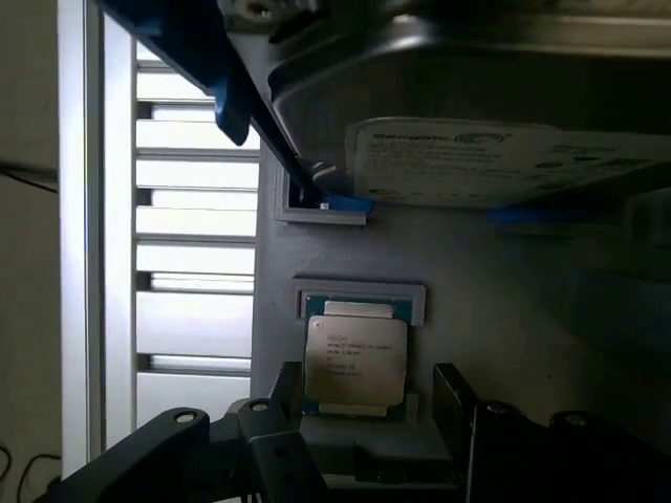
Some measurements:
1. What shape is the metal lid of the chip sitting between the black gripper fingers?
Square with rounded corners
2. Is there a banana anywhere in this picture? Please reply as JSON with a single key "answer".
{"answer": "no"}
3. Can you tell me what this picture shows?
A black gripper is positioned over a computer processor in a grey holder, with a Seagate hard drive above it and a white slotted rack to the left.
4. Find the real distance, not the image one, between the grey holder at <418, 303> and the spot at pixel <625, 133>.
11.9 cm
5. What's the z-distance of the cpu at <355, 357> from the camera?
17.3 cm
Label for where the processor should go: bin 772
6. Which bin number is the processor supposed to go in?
Bin 772
